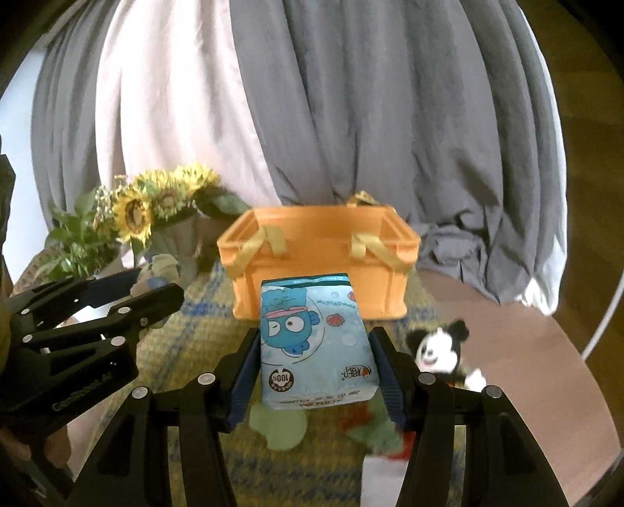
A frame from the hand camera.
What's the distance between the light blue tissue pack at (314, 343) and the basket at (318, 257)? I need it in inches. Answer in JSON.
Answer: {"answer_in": 8.8}
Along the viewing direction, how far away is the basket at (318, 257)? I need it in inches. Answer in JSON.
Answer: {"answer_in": 12.7}
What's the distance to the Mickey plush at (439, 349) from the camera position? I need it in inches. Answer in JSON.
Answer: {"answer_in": 9.7}
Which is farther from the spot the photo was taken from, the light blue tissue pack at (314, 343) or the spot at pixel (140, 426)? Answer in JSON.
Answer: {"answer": "light blue tissue pack at (314, 343)"}
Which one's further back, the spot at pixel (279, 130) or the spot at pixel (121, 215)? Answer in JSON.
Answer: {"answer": "spot at pixel (279, 130)"}
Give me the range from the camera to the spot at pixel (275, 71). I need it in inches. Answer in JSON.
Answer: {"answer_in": 13.6}
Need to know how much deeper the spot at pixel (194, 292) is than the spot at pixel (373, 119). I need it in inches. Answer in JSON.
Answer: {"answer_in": 2.6}
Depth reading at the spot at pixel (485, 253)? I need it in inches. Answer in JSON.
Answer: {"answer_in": 17.8}
